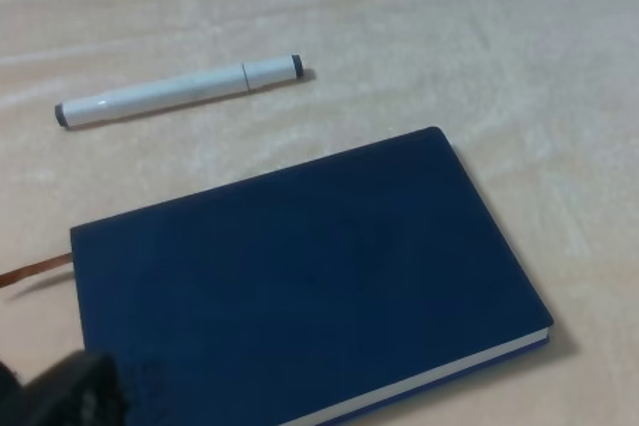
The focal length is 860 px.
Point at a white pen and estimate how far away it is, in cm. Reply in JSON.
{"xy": [246, 76], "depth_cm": 53.1}
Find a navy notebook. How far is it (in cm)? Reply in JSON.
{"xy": [271, 306], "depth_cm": 41.4}
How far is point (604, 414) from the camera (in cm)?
39.4
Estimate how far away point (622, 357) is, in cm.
41.3
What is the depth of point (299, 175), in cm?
47.3
